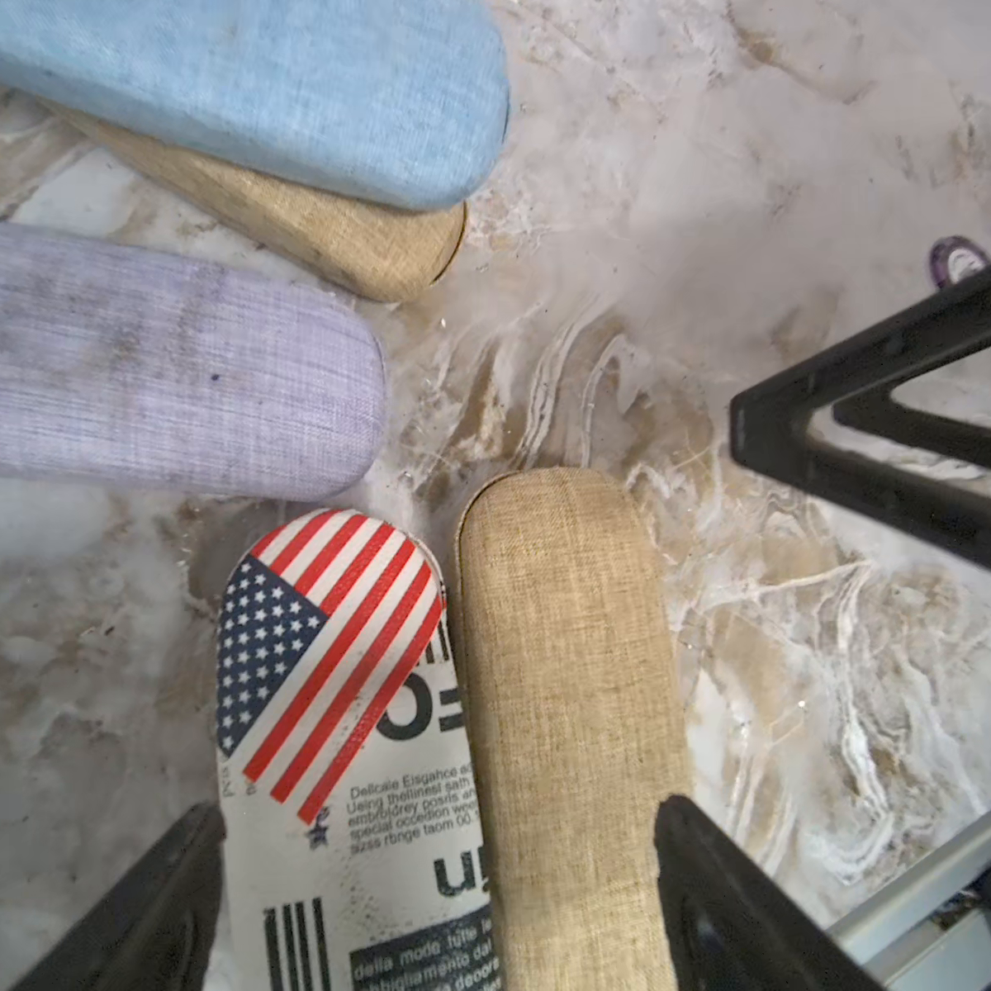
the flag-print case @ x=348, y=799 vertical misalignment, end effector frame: Down: 28 millimeters
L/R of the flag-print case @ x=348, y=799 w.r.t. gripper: Left
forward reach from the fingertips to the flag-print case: 27 millimeters
